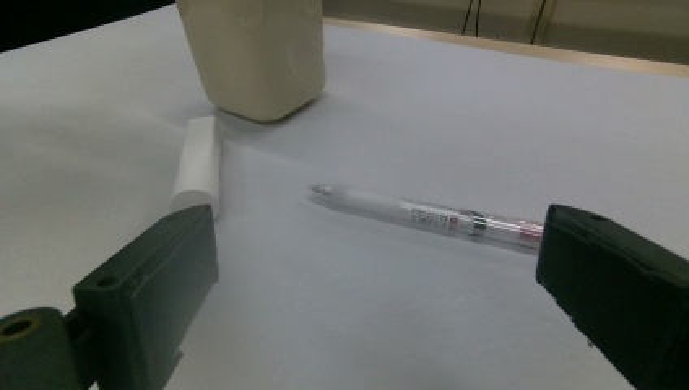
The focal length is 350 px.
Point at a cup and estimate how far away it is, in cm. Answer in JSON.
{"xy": [251, 52], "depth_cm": 22.9}
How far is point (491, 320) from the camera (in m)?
0.14
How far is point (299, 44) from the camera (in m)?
0.25
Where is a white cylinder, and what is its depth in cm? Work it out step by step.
Position in the image: (197, 166)
Edges: (179, 162), (219, 167)
Apparent size = sqrt((219 - 179)**2 + (167 - 162)**2) = 40 px
True size ~ 2.2 cm
Depth = focal length * true size / apparent size = 350 * 2.2 / 40 = 19.3 cm
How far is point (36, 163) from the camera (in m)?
0.24
